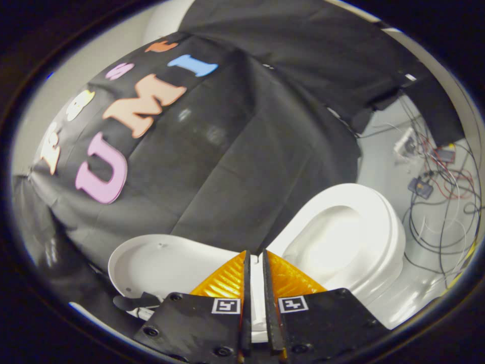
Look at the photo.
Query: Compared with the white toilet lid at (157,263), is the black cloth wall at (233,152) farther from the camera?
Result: Yep.
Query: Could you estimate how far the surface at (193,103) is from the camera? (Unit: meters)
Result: Roughly 0.657 m.
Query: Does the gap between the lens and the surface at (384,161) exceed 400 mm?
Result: Yep.
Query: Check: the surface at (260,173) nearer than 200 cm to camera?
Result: Yep.
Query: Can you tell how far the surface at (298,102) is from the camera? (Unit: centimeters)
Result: Roughly 81.8 cm.
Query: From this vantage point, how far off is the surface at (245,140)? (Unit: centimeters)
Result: Roughly 71.5 cm.
